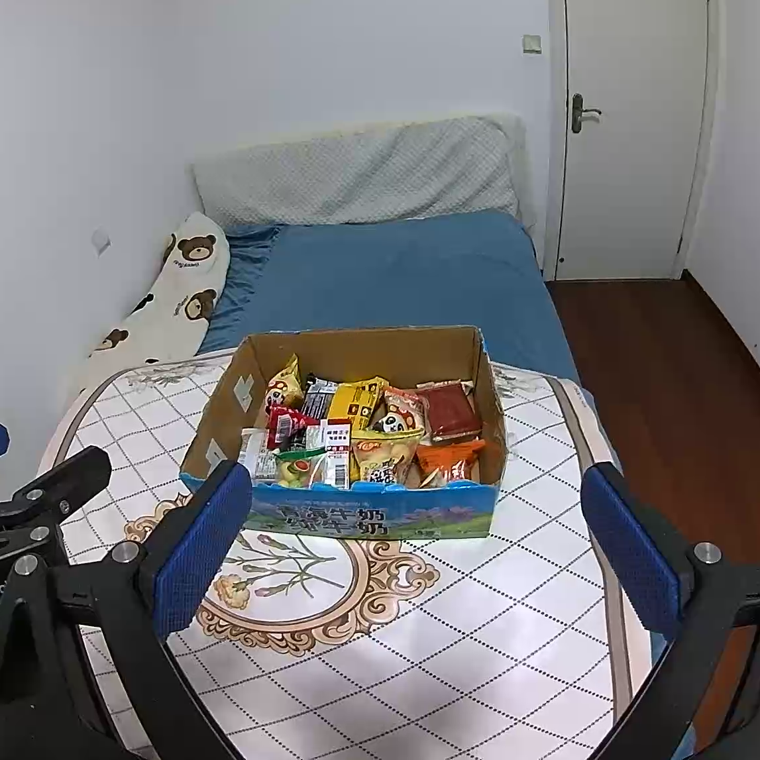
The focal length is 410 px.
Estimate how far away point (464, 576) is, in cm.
37.5
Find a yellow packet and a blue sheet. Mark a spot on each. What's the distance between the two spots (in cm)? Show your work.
Yellow packet: at (382, 456), depth ≈ 46.0 cm
Blue sheet: at (467, 268), depth ≈ 140.7 cm
Gap in the image plane ≈ 45.5 cm
Depth gap = 140.7 − 46.0 = 94.7 cm
Distance = √(gap in the image plane² + depth gap²) = √(45.5² + 94.7²) = 105.1 cm
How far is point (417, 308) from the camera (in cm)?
126.3
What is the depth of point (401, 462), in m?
0.450
